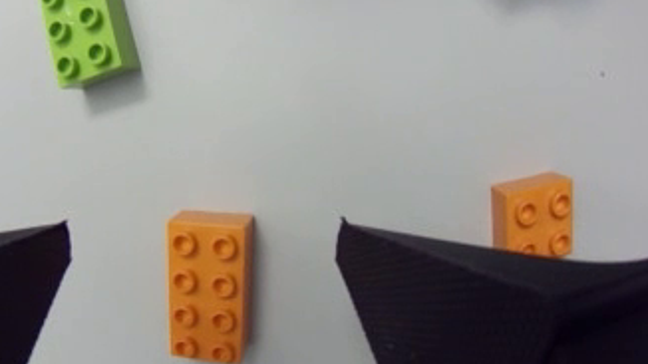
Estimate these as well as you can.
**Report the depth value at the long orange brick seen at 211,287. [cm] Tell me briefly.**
Estimated at 16.9 cm.

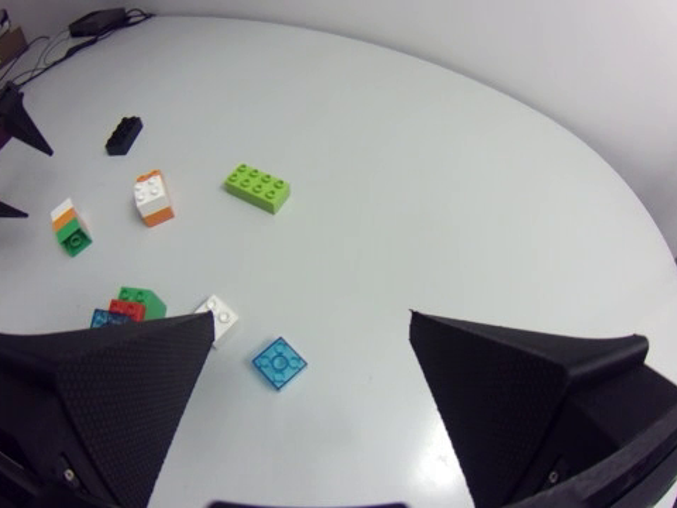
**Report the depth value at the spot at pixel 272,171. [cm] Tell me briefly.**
Estimated at 35.5 cm.

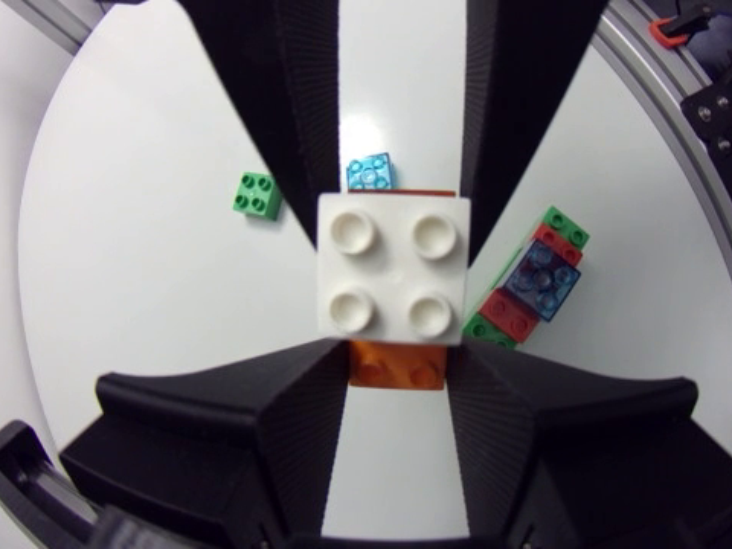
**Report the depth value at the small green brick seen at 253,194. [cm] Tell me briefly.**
Estimated at 24.8 cm.

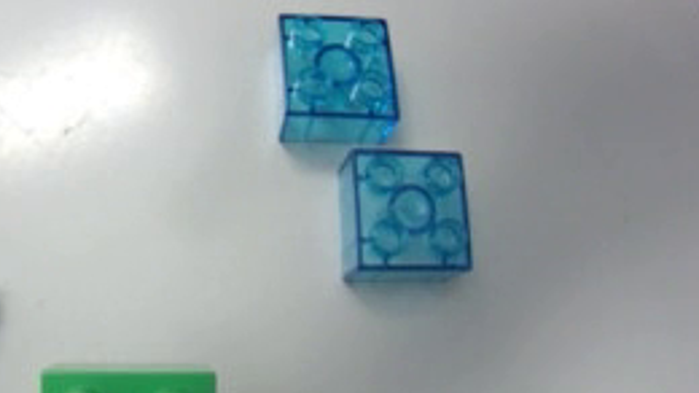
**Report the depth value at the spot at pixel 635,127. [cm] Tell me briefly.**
Estimated at 20.5 cm.

